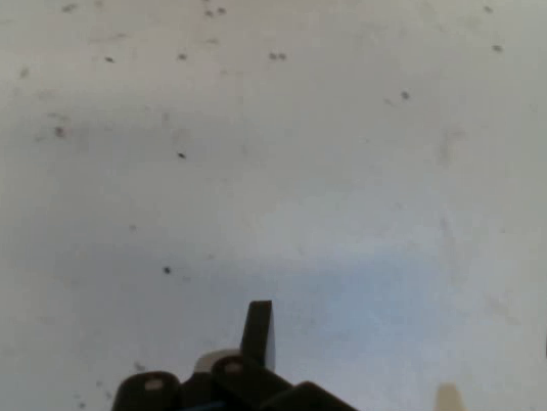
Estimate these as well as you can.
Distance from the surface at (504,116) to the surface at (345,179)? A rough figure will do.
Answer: Approximately 85 mm
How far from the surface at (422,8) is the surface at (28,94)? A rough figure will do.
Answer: Approximately 201 mm
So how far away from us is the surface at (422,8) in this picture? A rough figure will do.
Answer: Approximately 321 mm
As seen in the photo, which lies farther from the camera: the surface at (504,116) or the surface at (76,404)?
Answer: The surface at (504,116)
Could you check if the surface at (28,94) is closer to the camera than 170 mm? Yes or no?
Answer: No
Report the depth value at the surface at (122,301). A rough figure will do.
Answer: Approximately 267 mm
